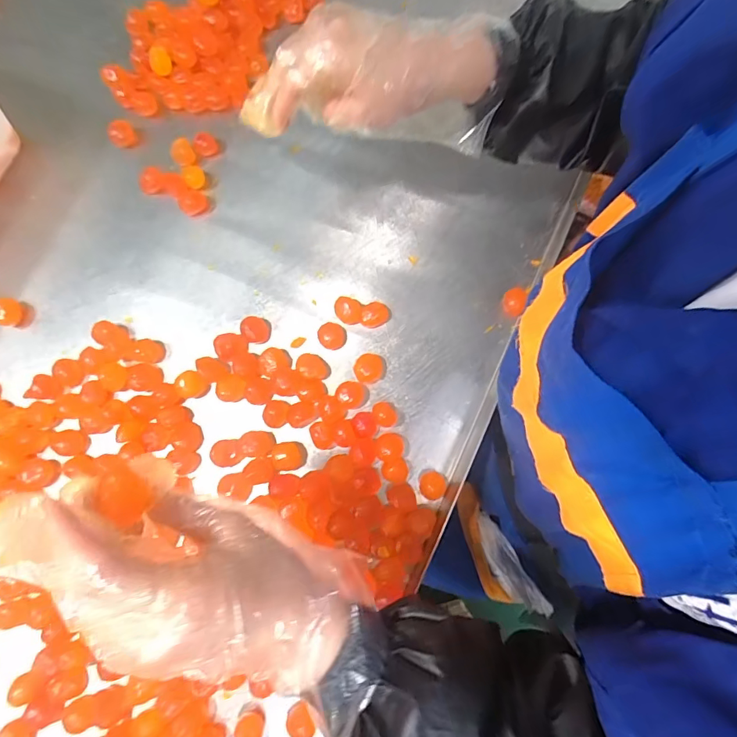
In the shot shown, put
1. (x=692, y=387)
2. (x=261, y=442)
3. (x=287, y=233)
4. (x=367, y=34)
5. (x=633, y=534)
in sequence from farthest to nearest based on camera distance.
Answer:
(x=287, y=233) → (x=261, y=442) → (x=367, y=34) → (x=633, y=534) → (x=692, y=387)

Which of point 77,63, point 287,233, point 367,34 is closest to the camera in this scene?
point 367,34

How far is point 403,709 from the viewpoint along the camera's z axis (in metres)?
0.206

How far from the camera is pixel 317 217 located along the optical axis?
46.7 cm

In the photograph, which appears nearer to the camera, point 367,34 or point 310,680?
point 310,680

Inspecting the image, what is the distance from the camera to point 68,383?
0.425 meters

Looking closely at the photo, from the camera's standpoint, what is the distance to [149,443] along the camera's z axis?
1.318ft

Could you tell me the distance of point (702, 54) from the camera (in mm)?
236

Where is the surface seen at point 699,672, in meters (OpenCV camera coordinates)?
(0.138, 0.127, 0.187)

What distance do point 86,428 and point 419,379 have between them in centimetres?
31.1

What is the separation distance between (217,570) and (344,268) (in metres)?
0.324

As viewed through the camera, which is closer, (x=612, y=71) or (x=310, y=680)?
(x=310, y=680)

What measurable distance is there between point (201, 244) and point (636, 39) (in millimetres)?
394

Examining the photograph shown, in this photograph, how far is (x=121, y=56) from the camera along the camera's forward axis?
1.706ft

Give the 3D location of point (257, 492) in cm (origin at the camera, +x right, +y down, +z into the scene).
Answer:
(-9.8, 10.9, 39.7)

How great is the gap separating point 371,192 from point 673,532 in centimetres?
39.4

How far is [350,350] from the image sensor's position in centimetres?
43.6

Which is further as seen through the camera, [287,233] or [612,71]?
[287,233]

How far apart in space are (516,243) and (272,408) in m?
0.290

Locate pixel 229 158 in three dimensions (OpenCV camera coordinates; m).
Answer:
(-0.148, -0.223, 0.480)

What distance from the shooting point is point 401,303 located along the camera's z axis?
44.2 cm

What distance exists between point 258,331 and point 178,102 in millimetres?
280

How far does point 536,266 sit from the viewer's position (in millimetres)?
443
